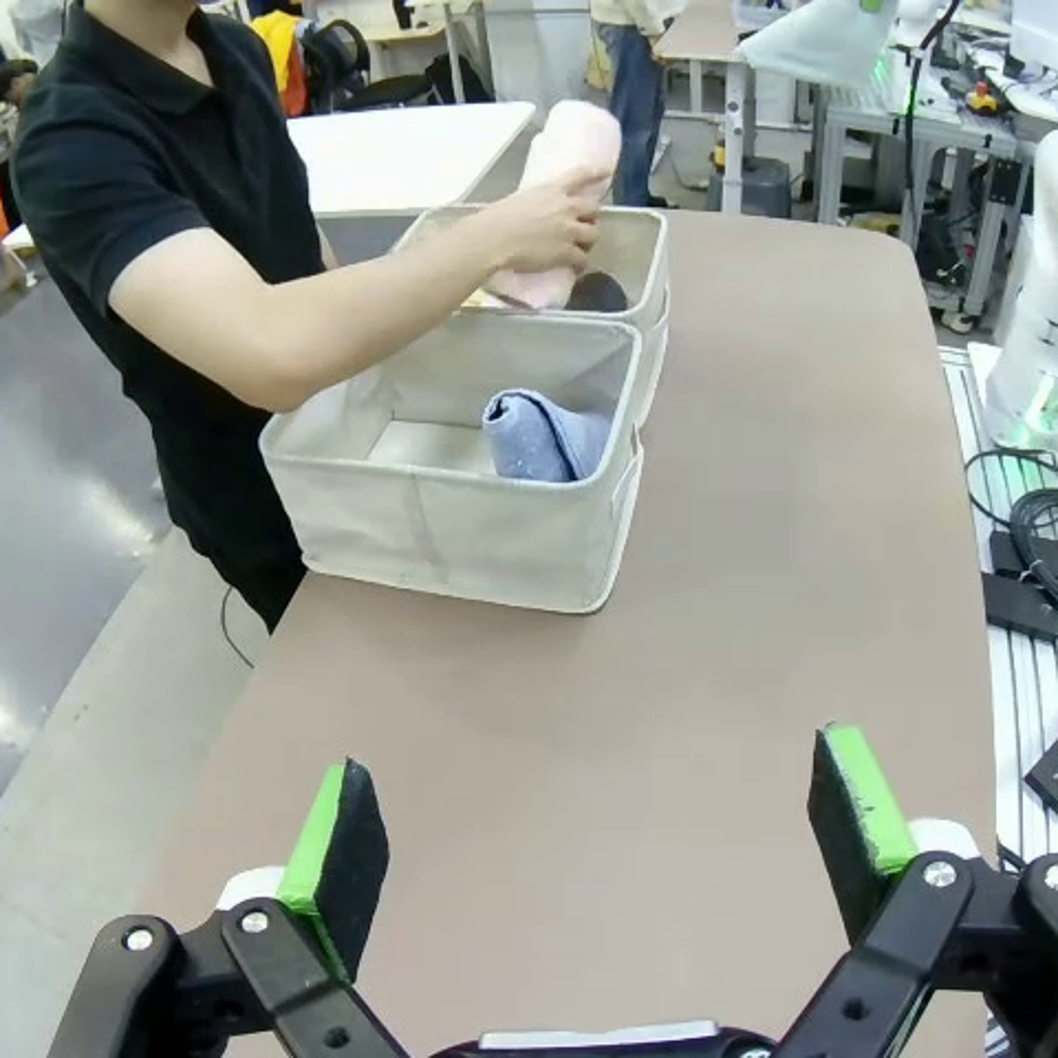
Estimate the blue towel's real width, not how big it looks in the image.
Options: 12 centimeters | 6 centimeters
Answer:
6 centimeters
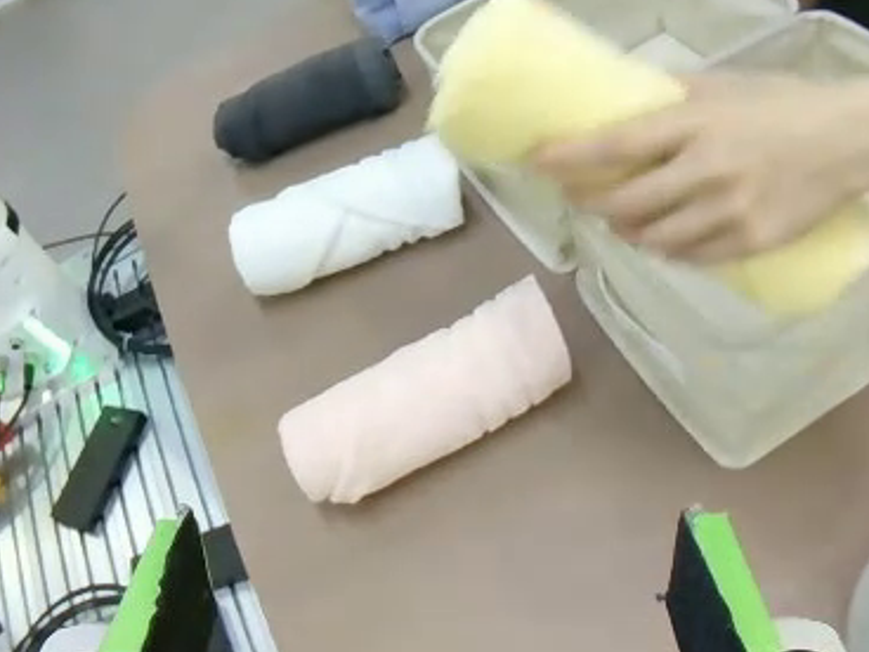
Estimate the pink roll @ (454, 386)'s real width, not how big it looks in the image.
Options: 8 centimeters | 60 centimeters | 16 centimeters | 31 centimeters
Answer:
8 centimeters
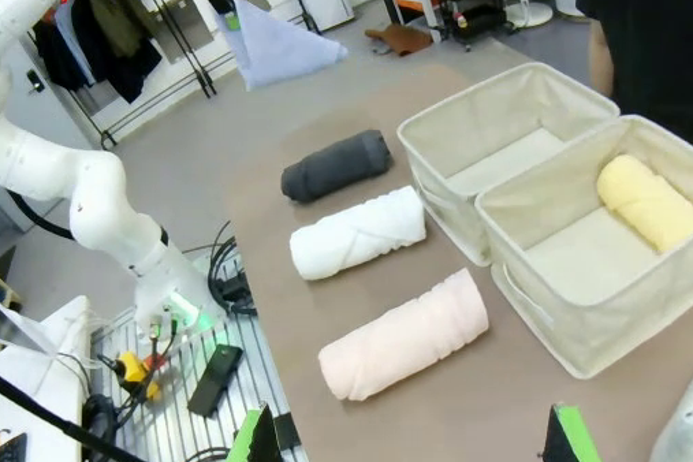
Estimate the dark grey roll @ (356, 159)'s real width, not how big it looks in the image.
Options: 8 centimeters | 2 centimeters | 5 centimeters | 3 centimeters
Answer:
8 centimeters
